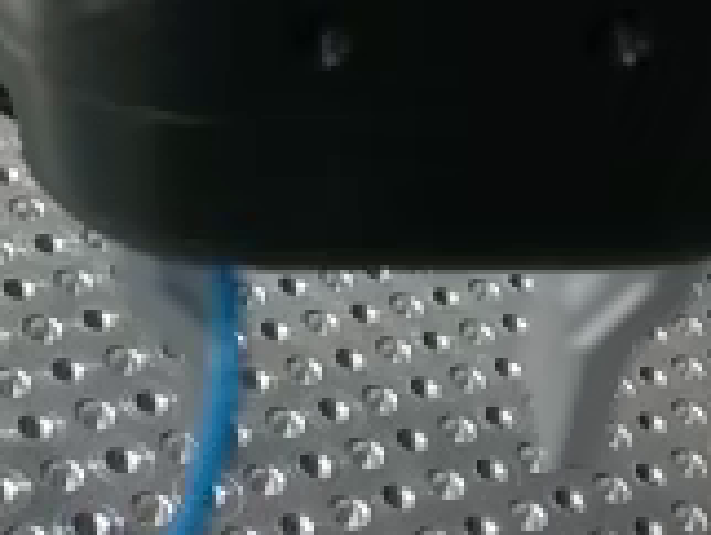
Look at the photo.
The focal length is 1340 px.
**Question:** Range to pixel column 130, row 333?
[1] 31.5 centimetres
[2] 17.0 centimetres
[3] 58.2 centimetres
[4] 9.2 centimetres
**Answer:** 1

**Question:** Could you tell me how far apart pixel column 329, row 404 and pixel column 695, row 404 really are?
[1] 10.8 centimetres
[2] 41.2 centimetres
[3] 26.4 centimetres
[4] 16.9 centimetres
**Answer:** 1

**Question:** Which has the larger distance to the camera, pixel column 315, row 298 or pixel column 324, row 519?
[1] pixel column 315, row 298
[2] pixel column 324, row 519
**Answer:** 1

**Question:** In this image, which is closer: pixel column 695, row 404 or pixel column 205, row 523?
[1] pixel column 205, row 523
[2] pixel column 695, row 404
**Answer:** 1

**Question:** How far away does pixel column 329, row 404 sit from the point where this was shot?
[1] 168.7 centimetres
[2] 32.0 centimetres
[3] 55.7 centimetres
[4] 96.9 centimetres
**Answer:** 2

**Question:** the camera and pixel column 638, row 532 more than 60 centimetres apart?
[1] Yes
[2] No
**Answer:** 2

